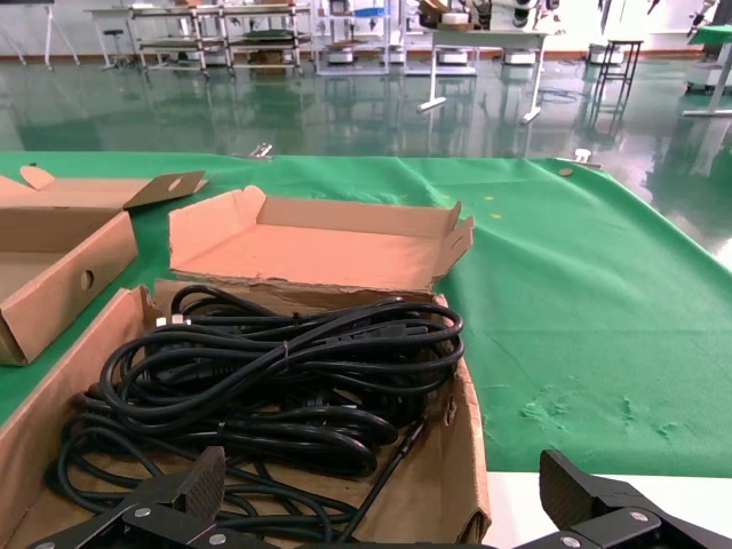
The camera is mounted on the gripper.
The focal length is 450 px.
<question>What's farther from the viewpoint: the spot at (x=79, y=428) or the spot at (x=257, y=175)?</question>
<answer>the spot at (x=257, y=175)</answer>
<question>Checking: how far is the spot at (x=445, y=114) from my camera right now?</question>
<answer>3.246 meters</answer>
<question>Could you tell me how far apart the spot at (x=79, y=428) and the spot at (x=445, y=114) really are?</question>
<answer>3.320 meters</answer>
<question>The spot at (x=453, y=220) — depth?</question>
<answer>0.479 meters</answer>
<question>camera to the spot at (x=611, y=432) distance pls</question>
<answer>0.273 meters</answer>
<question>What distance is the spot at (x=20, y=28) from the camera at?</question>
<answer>4.893 meters</answer>
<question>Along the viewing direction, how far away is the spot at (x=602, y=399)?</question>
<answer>0.296 meters</answer>
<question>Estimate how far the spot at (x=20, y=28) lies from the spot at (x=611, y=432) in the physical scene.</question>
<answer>6.729 meters</answer>
